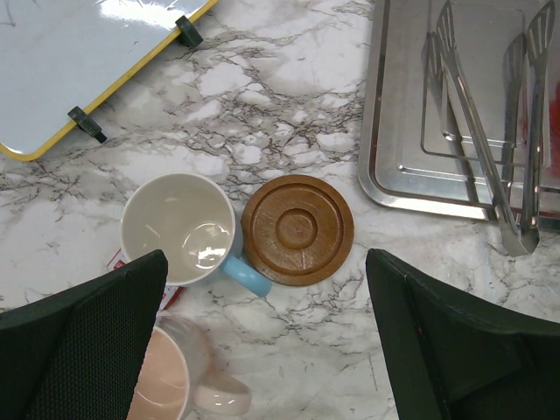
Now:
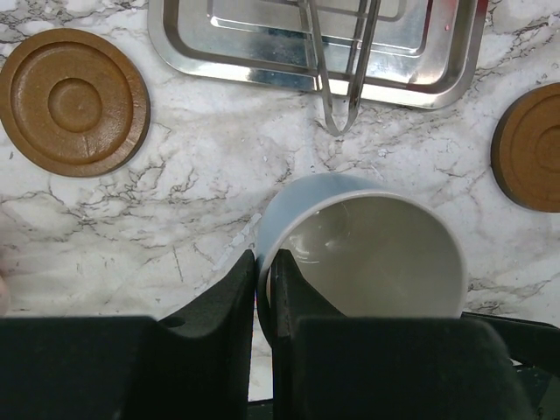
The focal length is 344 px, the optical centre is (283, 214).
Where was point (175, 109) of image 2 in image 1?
[372, 233]
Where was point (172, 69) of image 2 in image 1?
[371, 202]
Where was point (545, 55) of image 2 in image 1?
out of view
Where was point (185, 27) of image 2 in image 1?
[380, 173]
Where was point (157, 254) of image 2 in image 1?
[354, 361]
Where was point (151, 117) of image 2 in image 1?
[354, 239]
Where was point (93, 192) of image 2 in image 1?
[300, 300]
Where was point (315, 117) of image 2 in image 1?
[488, 241]
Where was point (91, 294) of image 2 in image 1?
[289, 399]
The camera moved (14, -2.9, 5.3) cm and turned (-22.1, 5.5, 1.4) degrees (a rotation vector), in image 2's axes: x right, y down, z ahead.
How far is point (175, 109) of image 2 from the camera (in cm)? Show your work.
In image 1: (372, 233)
Lens distortion: small
With the camera's turn undone = (372, 233) rotated by (22.1, -5.5, -1.4) degrees = (340, 95)
Disparity in x = 340 - 175 = 165 px
Pixels from centre = 340 - 283 = 57 px
Depth = (focal length * move right - pixels from centre * move ahead) / disparity = (344 * 14 - 57 * 5.3) / 165 = (4816 - 302.1) / 165 = 4513.9 / 165 = 27.4 cm
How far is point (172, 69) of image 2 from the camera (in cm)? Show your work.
In image 1: (371, 202)
Lens distortion: small
With the camera's turn undone = (371, 202) rotated by (22.1, -5.5, -1.4) degrees = (341, 60)
Disparity in x = 341 - 172 = 169 px
Pixels from centre = 341 - 283 = 58 px
Depth = (focal length * move right - pixels from centre * move ahead) / disparity = (344 * 14 - 58 * 5.3) / 169 = (4816 - 307.4) / 169 = 4508.6 / 169 = 26.7 cm
